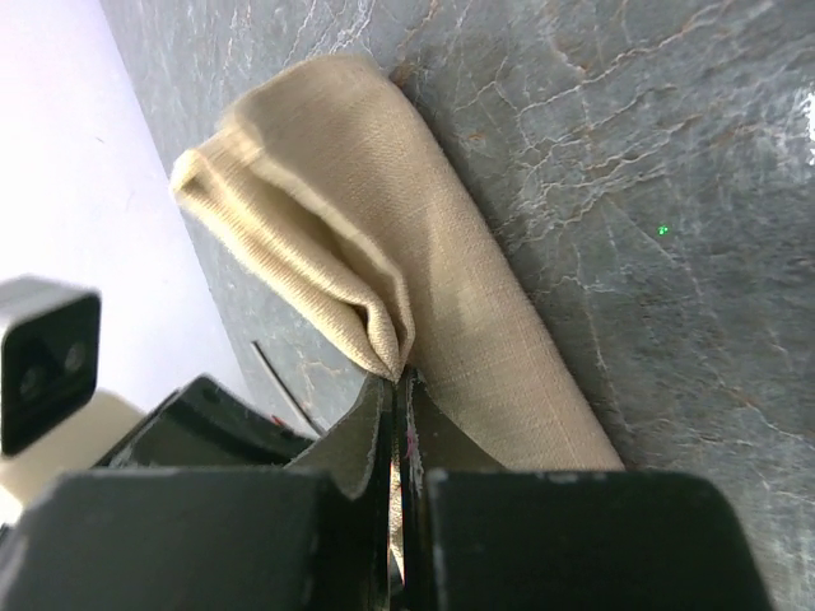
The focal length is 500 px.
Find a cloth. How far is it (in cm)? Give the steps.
Position in the image: (324, 181)
Edge pixels: (352, 360), (486, 226)
Apparent size = √((486 − 352)² + (360 − 226)²) = 190 px
Physical size ≈ 5.0 cm
Depth = focal length × physical size / apparent size = 500 × 5.0 / 190 = 13.2 cm
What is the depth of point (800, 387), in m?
0.09
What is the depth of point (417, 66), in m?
0.14
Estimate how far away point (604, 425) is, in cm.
13.2
